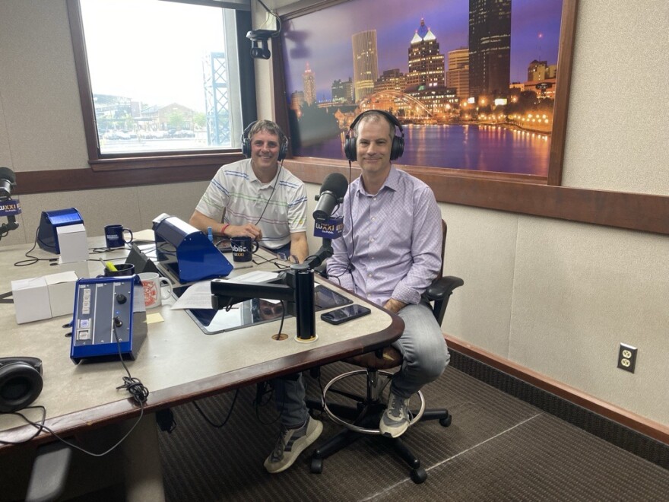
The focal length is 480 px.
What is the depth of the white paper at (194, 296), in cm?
152.9
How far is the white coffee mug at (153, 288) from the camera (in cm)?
147.4
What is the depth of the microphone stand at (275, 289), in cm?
124.4
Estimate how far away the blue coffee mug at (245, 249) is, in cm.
199.7
